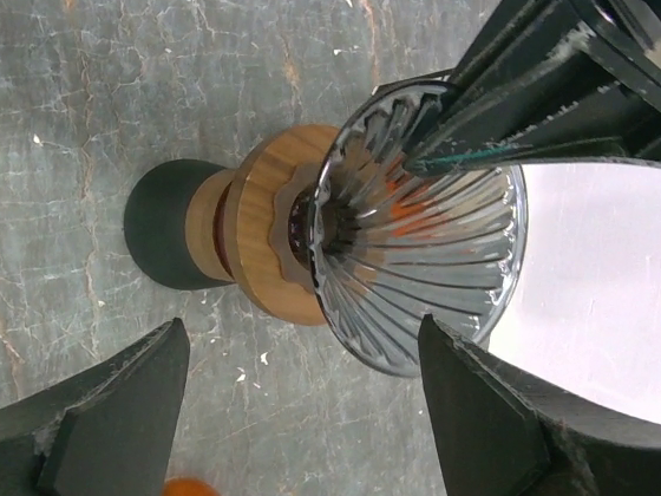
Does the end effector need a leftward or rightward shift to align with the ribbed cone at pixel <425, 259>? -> Right, that's it.
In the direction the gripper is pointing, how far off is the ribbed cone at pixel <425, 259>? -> About 66 millimetres, forward only.
